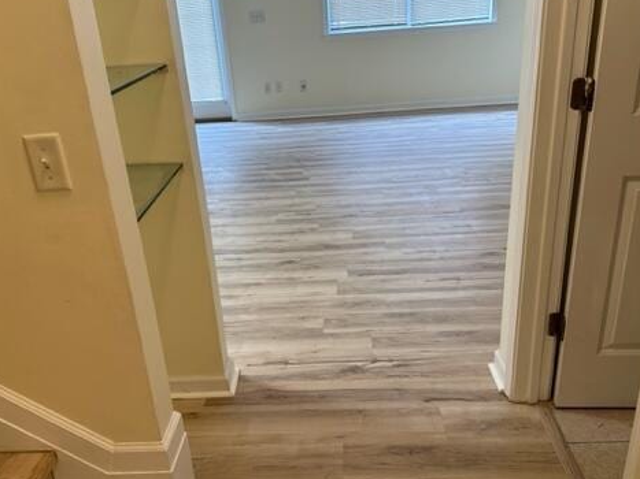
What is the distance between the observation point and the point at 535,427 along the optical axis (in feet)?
6.77

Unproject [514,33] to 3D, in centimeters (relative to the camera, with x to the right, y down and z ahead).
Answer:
(214, -227, 690)

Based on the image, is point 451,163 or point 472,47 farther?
point 472,47

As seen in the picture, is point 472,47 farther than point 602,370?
Yes

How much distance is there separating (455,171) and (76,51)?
4.02 m

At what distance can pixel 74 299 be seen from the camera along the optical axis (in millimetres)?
1383

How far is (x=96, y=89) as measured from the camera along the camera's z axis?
124 cm

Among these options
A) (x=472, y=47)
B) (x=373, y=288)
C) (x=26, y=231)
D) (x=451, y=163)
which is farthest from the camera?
(x=472, y=47)

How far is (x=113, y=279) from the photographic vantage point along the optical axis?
1353 mm

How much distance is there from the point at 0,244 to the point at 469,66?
648 centimetres

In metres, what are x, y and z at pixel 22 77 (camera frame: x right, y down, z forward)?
(-0.59, -0.32, 1.20)

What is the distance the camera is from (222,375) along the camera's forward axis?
2.31 m

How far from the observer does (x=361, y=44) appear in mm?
7015

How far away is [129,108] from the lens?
6.37 ft

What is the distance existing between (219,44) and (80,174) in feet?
20.6

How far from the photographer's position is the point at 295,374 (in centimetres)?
243

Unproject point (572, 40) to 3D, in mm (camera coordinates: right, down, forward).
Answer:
(692, -546, 1722)

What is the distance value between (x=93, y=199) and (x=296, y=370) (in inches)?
54.5

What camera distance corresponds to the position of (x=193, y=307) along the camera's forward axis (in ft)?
7.21

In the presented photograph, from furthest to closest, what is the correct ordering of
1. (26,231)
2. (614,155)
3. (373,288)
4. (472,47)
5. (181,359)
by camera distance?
(472,47), (373,288), (181,359), (614,155), (26,231)

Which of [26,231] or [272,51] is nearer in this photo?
[26,231]

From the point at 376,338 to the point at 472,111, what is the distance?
4886 mm

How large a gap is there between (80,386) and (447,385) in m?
1.37
